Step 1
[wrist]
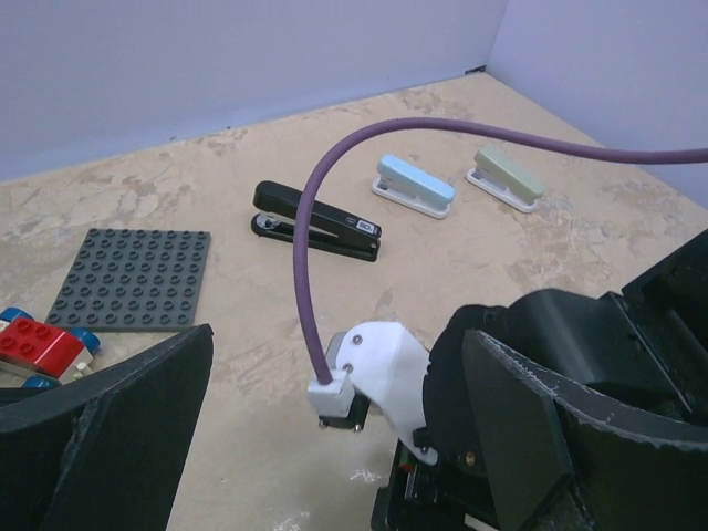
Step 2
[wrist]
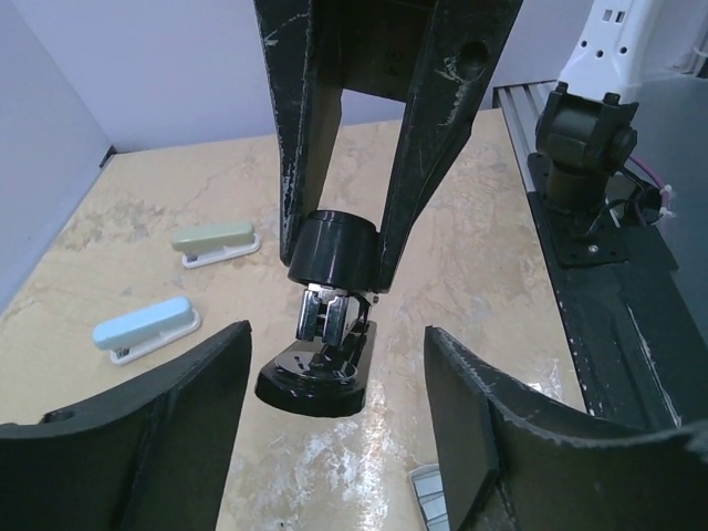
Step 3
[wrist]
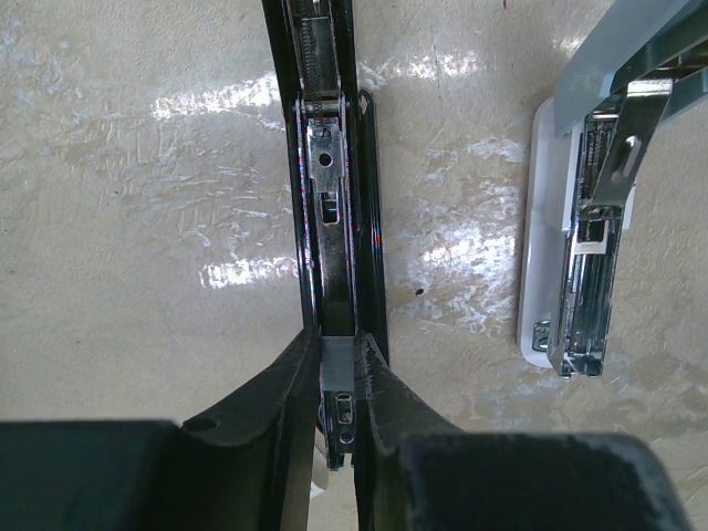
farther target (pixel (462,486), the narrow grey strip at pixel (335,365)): the narrow grey strip at pixel (335,365)
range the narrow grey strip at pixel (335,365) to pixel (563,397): 10.8 cm
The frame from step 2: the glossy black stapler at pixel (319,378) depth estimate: 13.6 cm
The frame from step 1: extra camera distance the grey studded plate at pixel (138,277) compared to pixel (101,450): 34.5 cm
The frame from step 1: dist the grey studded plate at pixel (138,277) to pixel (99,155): 25.0 cm
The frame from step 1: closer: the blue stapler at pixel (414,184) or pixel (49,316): pixel (49,316)
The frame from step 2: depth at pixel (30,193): 66.8 cm
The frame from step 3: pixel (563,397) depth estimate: 19.1 cm
